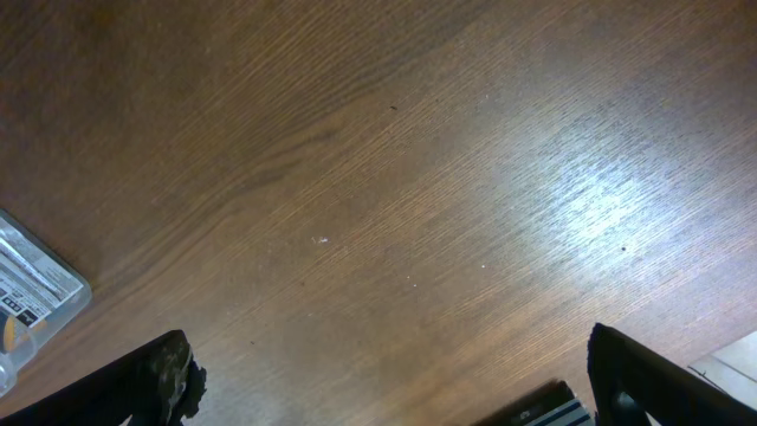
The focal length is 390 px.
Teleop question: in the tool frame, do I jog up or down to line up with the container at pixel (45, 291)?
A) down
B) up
A
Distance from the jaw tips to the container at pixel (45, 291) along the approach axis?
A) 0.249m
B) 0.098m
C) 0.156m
C
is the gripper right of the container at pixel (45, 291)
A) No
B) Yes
B
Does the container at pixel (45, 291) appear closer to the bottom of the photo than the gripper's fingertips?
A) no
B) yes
A
